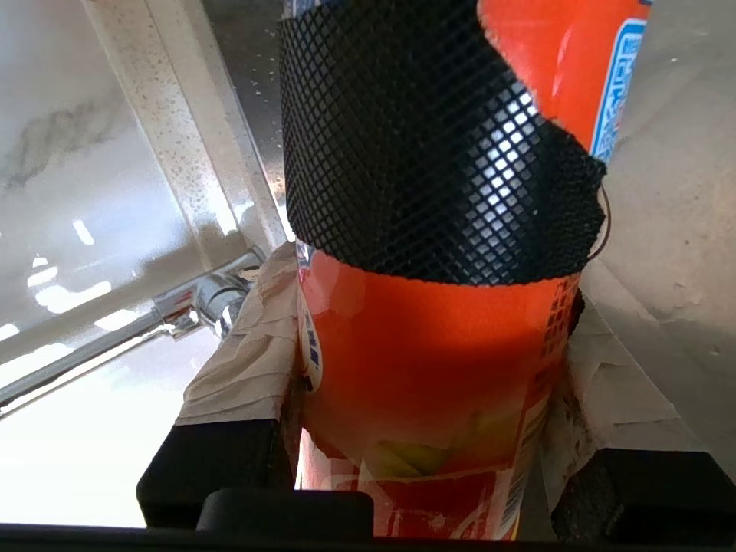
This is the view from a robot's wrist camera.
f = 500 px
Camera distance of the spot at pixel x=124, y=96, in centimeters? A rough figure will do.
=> 41 cm.
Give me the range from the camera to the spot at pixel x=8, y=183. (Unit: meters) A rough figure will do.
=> 0.39 m.
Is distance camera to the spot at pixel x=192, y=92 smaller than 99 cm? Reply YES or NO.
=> YES.
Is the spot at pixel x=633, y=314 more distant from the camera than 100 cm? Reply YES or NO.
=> NO.
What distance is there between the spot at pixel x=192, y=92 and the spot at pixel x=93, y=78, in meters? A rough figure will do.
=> 0.08 m.
